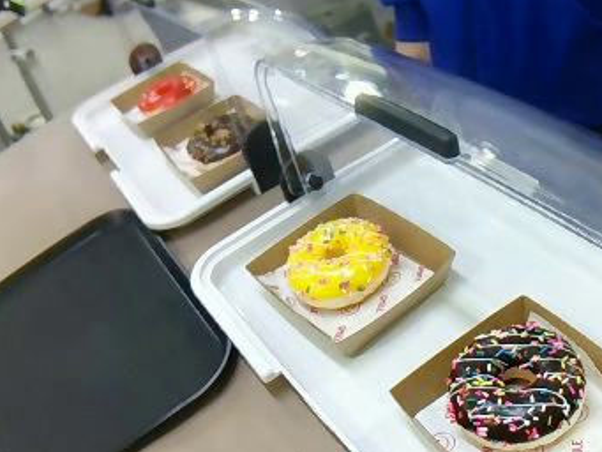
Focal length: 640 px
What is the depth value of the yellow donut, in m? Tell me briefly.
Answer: About 0.541 m from the camera.
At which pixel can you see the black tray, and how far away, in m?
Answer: [83, 354], 0.610 m
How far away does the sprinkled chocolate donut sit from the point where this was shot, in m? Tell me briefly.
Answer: It's roughly 0.398 m from the lens.
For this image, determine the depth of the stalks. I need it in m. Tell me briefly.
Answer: No stalks in view, so I can't say.
